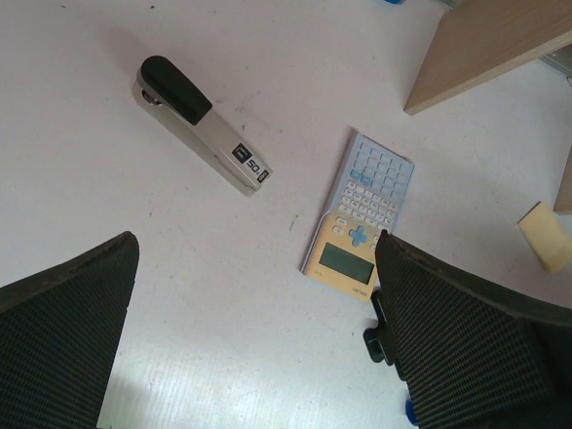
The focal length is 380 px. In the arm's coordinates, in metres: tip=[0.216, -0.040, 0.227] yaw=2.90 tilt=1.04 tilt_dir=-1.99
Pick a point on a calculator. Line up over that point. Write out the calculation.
Calculator: at (358, 224)
Spot straight below the gripper: (187, 244)
Offset right in the picture ≈ 0.171 m
Offset up in the picture ≈ 0.021 m
Picture right, in the arm's axes = (cos(yaw), sin(yaw)) = (cos(2.90), sin(2.90)) = (-0.971, 0.239)
Picture up, in the arm's axes = (-sin(yaw), cos(yaw)) = (-0.239, -0.971)
Move = offset right * picture right + offset up * picture up = 0.171 * (-0.971, 0.239) + 0.021 * (-0.239, -0.971) = (-0.171, 0.020) m
New position = tip + move = (0.216, -0.040) + (-0.171, 0.020) = (0.045, -0.020) m
Length of the move = sqrt((-0.171)^2 + 0.020^2) = 0.172 m
Lined up before the move (within 0.02 m)? 0.172 >= 0.02, so no
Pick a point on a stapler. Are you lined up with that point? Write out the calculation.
Stapler: at (202, 125)
Spot straight below the gripper: (187, 244)
Offset right in the picture ≈ 0.004 m
Offset up in the picture ≈ 0.100 m
Picture right, in the arm's axes = (cos(yaw), sin(yaw)) = (cos(2.90), sin(2.90)) = (-0.971, 0.239)
Picture up, in the arm's axes = (-sin(yaw), cos(yaw)) = (-0.239, -0.971)
Move = offset right * picture right + offset up * picture up = 0.004 * (-0.971, 0.239) + 0.100 * (-0.239, -0.971) = (-0.028, -0.096) m
New position = tip + move = (0.216, -0.040) + (-0.028, -0.096) = (0.188, -0.136) m
Length of the move = sqrt((-0.028)^2 + (-0.096)^2) = 0.100 m
Lined up (within 0.02 m)? 0.100 >= 0.02, so no
